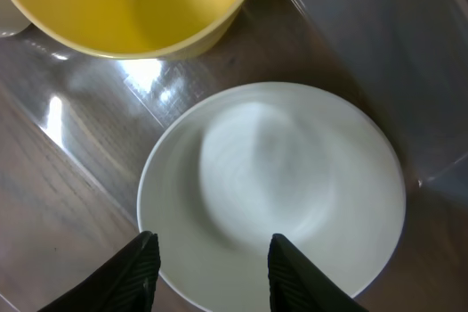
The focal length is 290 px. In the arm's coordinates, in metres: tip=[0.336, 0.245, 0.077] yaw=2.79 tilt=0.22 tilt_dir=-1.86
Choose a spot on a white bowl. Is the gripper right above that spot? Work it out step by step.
White bowl: at (272, 161)
Spot straight below the gripper: (212, 177)
Error right in the image ≈ 0.036 m
Error up in the image ≈ 0.011 m
Image right, in the arm's axes = (cos(yaw), sin(yaw)) = (cos(2.79), sin(2.79)) = (-0.939, 0.344)
Image up, in the arm's axes = (-sin(yaw), cos(yaw)) = (-0.344, -0.939)
Move = error right × image right + error up × image up = 0.036 × (-0.939, 0.344) + 0.011 × (-0.344, -0.939) = (-0.038, 0.002) m
Target = tip + move = (0.336, 0.245) + (-0.038, 0.002) = (0.298, 0.247) m
Length of the move = √((-0.038)² + 0.002²) = 0.038 m
Lined up (within 0.02 m)? 0.038 ≥ 0.02, so no
